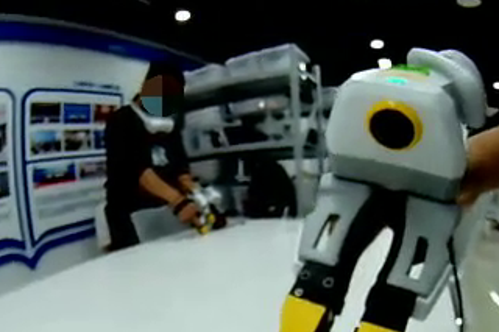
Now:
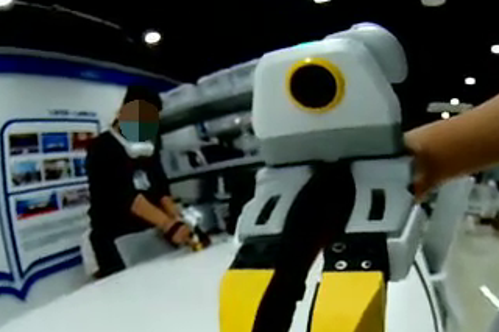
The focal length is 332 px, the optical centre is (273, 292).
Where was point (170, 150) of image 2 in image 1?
[193, 129]
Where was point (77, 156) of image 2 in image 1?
[97, 128]
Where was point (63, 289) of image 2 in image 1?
[74, 259]
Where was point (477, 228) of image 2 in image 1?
[493, 233]
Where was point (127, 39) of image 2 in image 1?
[155, 15]
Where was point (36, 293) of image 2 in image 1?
[47, 262]
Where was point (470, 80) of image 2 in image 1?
[498, 84]
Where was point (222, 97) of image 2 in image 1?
[248, 79]
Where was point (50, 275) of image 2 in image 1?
[62, 245]
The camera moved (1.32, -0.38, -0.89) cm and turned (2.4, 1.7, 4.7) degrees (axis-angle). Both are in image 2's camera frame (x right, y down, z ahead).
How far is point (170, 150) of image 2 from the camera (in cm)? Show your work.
Match in image 1: (193, 129)
Lens distortion: too large to triangulate
Estimated depth ≈ 256.1 cm
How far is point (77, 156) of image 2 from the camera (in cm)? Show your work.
Match in image 1: (97, 128)
Lens distortion: too large to triangulate
Estimated depth ≈ 210.1 cm
